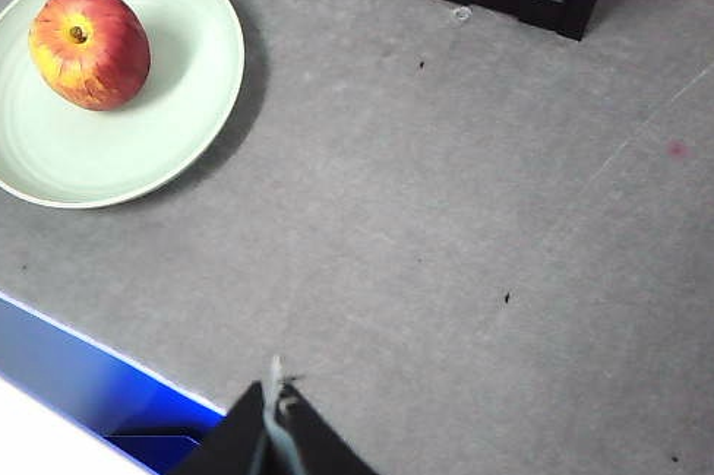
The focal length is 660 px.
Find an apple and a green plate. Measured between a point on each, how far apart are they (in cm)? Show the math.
Apple: at (89, 47), depth: about 40.3 cm
Green plate: at (161, 86), depth: about 45.9 cm
Offset across the image: about 3.5 cm
Depth offset = 45.9 - 40.3 = 5.6 cm
Straight-line distance = sqrt(offset across the image^2 + depth offset^2) = sqrt(3.5^2 + 5.6^2) = 6.6 cm
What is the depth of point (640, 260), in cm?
36.9
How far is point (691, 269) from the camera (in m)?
0.363
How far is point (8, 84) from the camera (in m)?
0.471
